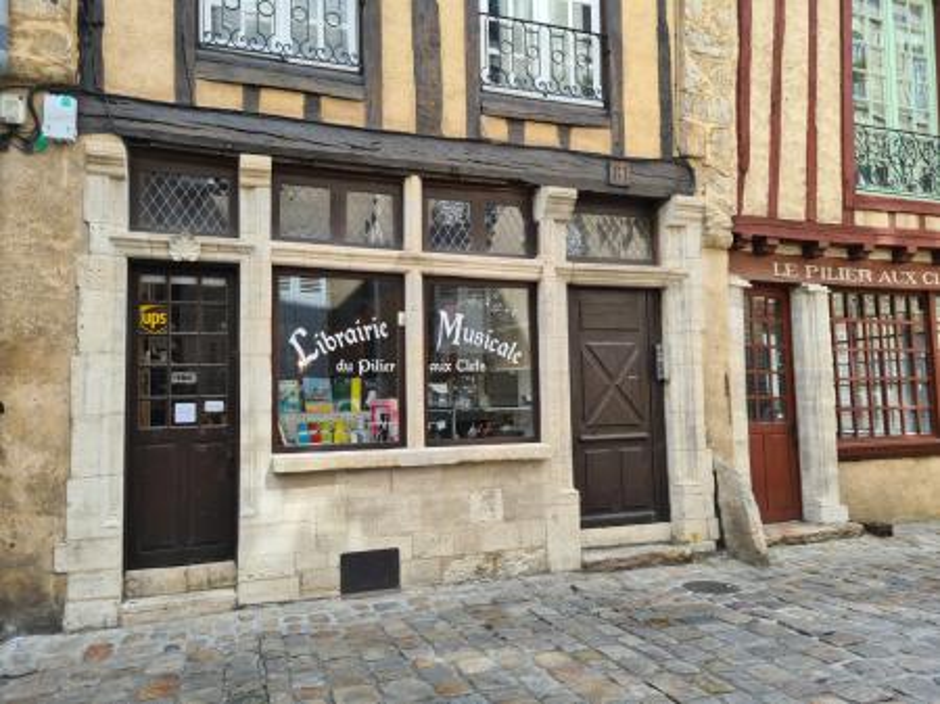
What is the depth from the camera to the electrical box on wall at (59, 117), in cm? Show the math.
Edges: (59, 94), (59, 141)
Physical size parallel to the image plane ≈ 29.7 cm
Apparent size = 141 − 94 = 47 px
Focal length ≈ 760 px
Depth = focal length × physical size ÷ apparent size = 760 × 29.7 ÷ 47 = 480.3 cm
